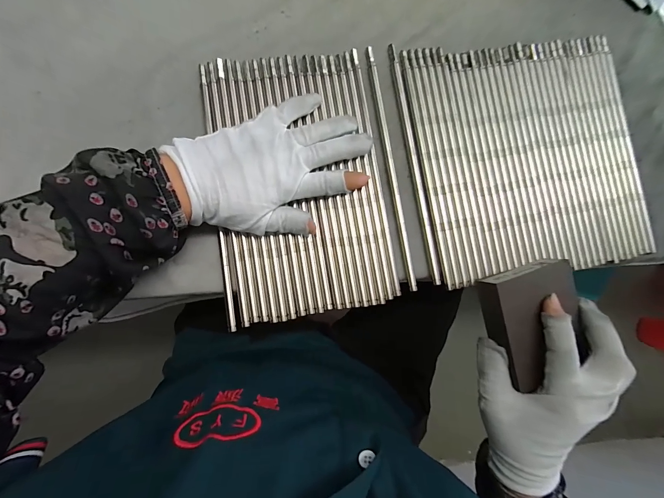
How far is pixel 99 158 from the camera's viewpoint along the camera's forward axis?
0.193 m

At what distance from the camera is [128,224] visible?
0.642 feet

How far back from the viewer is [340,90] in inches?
11.49

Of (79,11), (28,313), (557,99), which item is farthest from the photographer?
(557,99)

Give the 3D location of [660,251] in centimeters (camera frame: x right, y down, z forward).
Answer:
(34.5, 0.2, 32.0)

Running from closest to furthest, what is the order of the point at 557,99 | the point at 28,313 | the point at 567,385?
1. the point at 28,313
2. the point at 567,385
3. the point at 557,99

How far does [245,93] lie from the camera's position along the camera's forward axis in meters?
0.281

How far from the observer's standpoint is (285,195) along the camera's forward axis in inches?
9.90

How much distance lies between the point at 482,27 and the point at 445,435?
549 mm

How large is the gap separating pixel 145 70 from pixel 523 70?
1.224 feet

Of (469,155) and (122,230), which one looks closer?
(122,230)

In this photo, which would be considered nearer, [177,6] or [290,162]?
[290,162]

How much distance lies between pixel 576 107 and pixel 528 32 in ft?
0.316

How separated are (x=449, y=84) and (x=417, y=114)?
0.048 meters

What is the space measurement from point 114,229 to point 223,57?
0.632 ft

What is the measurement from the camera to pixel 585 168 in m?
0.318

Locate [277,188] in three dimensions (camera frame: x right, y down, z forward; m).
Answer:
(-0.043, -0.049, 0.245)

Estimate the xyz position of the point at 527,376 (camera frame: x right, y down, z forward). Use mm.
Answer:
(146, 96, 229)

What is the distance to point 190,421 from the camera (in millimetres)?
180

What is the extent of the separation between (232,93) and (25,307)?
221 millimetres

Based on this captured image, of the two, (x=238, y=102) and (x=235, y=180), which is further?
(x=238, y=102)

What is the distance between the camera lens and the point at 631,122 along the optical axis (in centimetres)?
33.2

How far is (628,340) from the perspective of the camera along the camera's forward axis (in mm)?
1386
